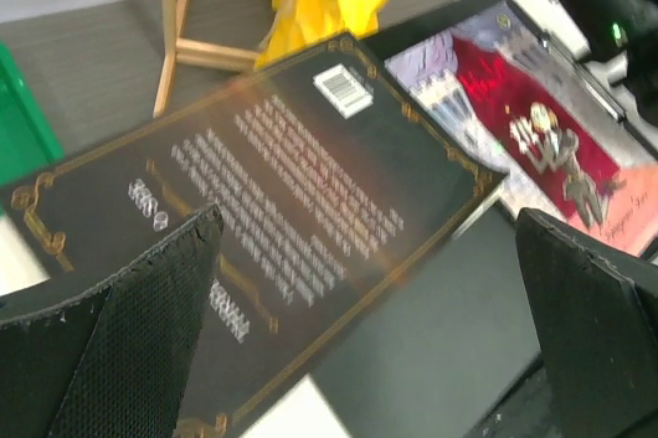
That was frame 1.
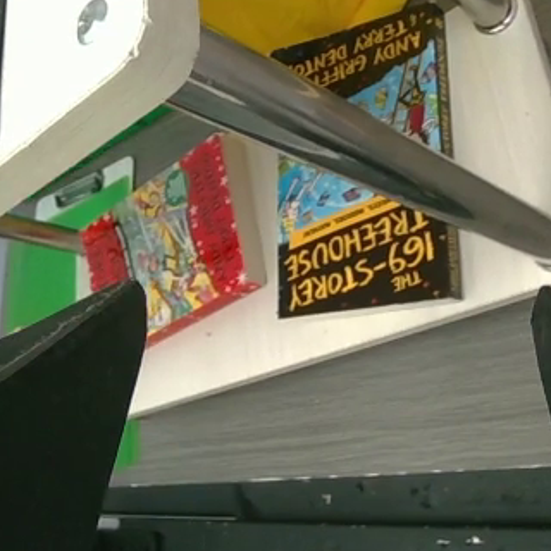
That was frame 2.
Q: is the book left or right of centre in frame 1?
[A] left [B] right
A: [B] right
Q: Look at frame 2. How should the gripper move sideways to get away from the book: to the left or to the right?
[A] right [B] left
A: [A] right
